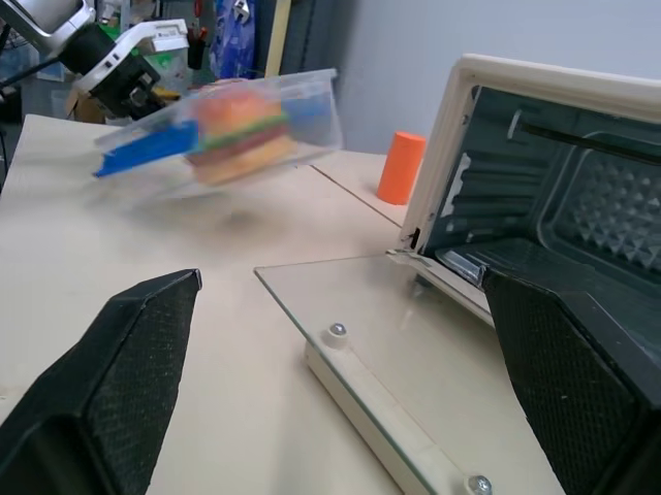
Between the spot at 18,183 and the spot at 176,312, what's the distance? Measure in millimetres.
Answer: about 420 millimetres
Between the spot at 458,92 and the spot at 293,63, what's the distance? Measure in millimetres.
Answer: about 807 millimetres
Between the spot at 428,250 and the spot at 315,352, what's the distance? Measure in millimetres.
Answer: about 158 millimetres
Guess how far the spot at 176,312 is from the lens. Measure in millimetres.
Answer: about 86 millimetres
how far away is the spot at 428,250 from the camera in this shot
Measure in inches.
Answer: about 13.8 inches
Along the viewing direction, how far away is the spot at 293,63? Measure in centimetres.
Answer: about 100.6 centimetres
